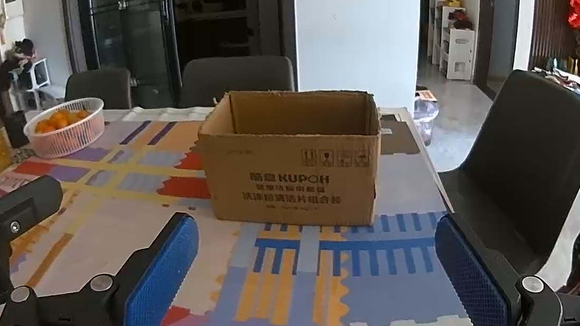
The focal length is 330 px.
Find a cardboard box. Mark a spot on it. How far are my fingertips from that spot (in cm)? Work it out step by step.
Where the fingertips would meet: pixel (319, 212), depth ≈ 12.9 cm
Cardboard box: pixel (284, 158), depth ≈ 40.0 cm
Ahead = object depth - fingertip depth = 40.0 - 12.9 = 27.1 cm
Right of the fingertips ≈ -4.1 cm
Down from the fingertips ≈ 0.8 cm
Total distance = √(ahead² + right² + down²) = √(27.1² + (-4.1)² + 0.8²) = 27.4 cm
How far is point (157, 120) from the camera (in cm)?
82.6
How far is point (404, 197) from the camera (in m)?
0.506
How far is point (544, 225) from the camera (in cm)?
58.3
